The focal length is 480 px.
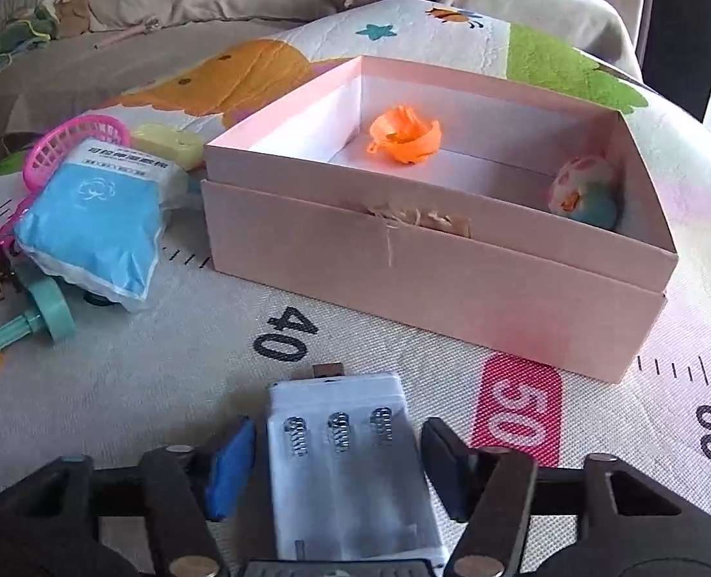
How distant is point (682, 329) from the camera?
218mm

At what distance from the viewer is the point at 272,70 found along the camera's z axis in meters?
0.482

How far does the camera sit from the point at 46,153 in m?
0.293

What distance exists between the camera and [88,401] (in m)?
0.173

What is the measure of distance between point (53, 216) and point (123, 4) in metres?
1.721

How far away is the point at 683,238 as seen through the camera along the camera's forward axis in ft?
0.929

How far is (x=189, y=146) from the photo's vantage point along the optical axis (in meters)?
0.307

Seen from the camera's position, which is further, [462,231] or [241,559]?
[462,231]

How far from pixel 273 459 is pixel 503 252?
10.8 cm

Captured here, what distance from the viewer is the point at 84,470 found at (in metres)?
0.076

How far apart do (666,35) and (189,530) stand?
1273mm

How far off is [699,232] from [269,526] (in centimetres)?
33.9

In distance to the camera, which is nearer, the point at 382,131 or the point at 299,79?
the point at 382,131

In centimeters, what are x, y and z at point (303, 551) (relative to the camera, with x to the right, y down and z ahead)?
(-1.3, 6.6, 10.7)

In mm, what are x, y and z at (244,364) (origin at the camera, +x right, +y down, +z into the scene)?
(-46, 31, 194)

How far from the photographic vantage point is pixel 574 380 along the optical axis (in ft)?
0.627

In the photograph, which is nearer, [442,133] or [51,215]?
[51,215]

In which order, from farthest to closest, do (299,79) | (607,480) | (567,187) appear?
(299,79) → (567,187) → (607,480)

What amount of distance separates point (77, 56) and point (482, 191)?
4.533 ft

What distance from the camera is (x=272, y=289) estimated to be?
230 millimetres

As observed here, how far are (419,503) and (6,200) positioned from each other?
353 mm

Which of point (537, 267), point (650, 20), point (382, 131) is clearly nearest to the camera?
point (537, 267)

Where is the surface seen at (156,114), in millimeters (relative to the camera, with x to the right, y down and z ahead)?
(-191, -172, 419)
